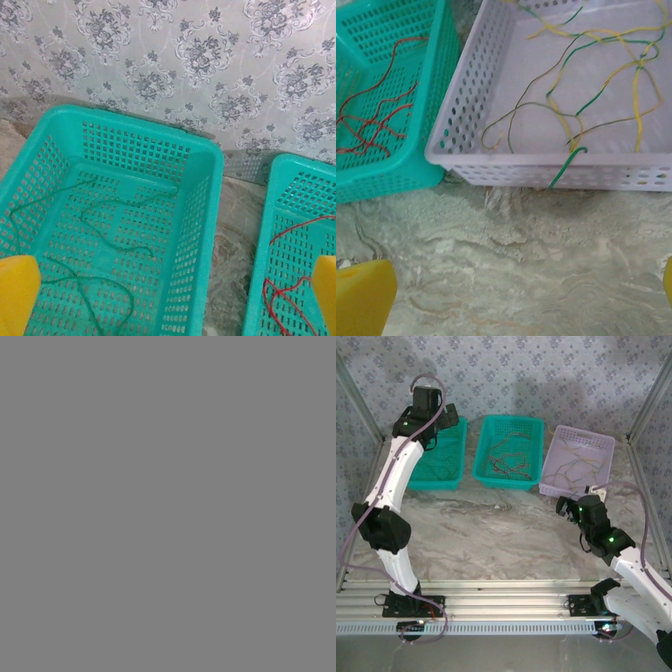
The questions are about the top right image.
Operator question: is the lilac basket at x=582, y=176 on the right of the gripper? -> yes
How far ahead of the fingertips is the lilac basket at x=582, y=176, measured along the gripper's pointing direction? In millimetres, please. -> 154 mm forward.
